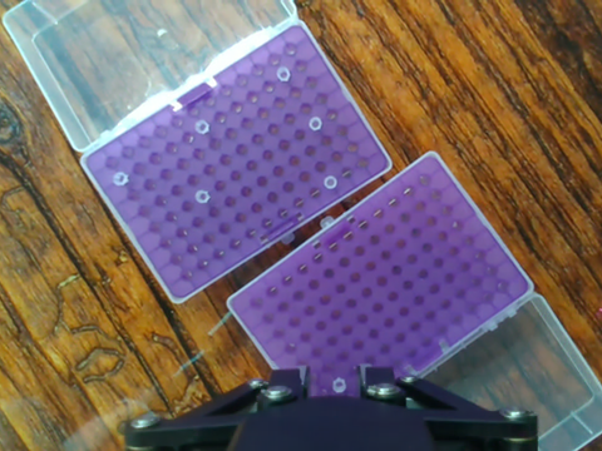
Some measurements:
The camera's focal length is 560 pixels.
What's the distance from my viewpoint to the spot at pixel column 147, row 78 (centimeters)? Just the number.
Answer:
31.3
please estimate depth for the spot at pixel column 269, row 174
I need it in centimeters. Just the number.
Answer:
26.7
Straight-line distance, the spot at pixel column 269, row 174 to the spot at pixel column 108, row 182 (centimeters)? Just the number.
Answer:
7.4
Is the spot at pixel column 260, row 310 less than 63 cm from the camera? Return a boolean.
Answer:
True
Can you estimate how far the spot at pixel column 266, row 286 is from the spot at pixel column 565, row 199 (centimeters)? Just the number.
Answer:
17.1
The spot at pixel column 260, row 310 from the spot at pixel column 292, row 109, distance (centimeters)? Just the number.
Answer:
9.5
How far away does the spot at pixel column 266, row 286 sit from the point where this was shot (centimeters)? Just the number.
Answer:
26.7
